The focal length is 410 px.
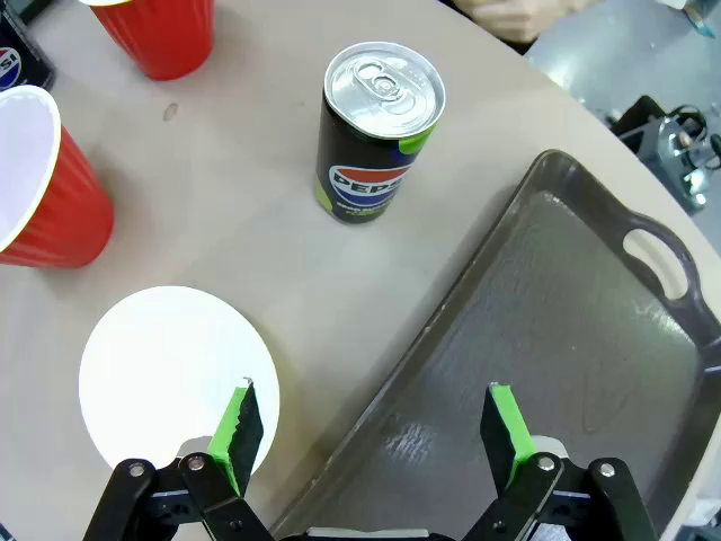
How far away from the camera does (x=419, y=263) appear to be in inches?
10.33

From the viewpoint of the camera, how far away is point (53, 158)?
5.50 inches

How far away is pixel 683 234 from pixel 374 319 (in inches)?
11.86

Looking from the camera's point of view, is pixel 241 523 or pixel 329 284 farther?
pixel 329 284

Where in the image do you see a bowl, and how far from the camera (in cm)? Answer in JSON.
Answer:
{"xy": [170, 378], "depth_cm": 19.5}

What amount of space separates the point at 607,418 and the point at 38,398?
41.5cm

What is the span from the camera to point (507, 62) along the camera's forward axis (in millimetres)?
302

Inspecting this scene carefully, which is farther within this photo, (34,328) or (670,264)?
(670,264)

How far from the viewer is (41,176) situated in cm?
14.0

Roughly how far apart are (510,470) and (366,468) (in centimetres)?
15.7

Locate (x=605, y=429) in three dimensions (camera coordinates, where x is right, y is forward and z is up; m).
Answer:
(0.180, 0.257, -0.113)

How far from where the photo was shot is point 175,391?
0.639 feet

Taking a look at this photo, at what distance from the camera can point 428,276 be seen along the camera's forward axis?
26.2 centimetres

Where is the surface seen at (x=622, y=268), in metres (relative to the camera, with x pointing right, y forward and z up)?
(0.203, 0.280, 0.009)

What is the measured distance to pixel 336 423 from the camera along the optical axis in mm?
240

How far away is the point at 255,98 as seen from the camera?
10.57 inches

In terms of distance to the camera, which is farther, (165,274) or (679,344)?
(679,344)

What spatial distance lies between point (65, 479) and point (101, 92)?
0.964ft
